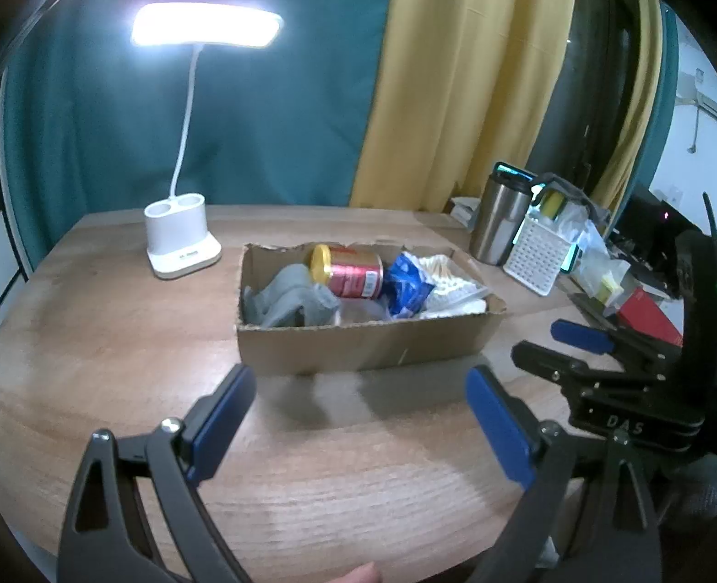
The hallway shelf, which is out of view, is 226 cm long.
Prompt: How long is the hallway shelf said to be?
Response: 226 cm

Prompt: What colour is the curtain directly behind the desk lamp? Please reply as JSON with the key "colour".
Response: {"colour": "teal"}

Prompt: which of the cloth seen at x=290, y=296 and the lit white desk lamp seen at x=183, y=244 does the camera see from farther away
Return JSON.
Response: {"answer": "lit white desk lamp"}

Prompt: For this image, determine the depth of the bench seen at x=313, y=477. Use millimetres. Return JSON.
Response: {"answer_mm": 172}

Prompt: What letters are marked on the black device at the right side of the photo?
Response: The letters "DAS" are marked on it in a light colour.

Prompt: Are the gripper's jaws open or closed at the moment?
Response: The gripper's jaws are open.

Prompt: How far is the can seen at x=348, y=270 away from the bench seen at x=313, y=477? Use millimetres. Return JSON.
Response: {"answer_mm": 182}

